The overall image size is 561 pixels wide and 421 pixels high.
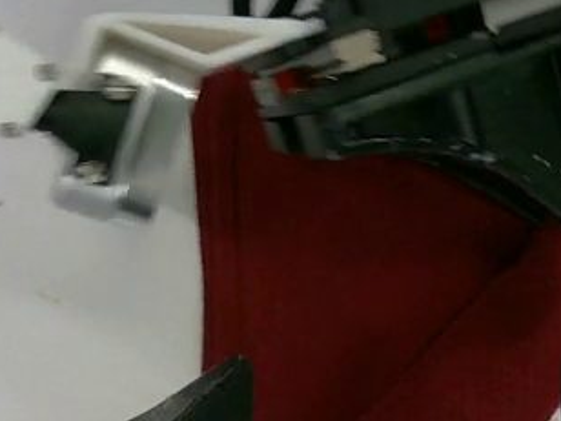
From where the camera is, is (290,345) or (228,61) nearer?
(228,61)

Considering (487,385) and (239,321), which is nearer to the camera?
(487,385)

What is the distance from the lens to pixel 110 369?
0.859ft

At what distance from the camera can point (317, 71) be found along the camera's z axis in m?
0.167

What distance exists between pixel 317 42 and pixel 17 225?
180 mm

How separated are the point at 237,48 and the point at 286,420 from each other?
0.129 meters

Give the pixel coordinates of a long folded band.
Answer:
(545, 296)

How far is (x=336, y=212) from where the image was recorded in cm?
26.5

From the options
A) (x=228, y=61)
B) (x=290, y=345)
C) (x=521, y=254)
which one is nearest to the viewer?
(x=228, y=61)

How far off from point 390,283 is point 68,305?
0.390ft

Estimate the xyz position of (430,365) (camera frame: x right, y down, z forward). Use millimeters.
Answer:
(46, 48, 213)

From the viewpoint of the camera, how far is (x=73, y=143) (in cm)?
16.4

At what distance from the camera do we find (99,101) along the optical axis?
6.43 inches

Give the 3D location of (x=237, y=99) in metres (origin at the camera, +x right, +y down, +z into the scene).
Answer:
(-0.016, -0.043, 0.293)

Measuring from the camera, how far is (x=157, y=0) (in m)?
0.326

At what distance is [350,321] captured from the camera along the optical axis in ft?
0.810

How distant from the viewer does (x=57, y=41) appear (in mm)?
329

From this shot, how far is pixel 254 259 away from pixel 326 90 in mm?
112
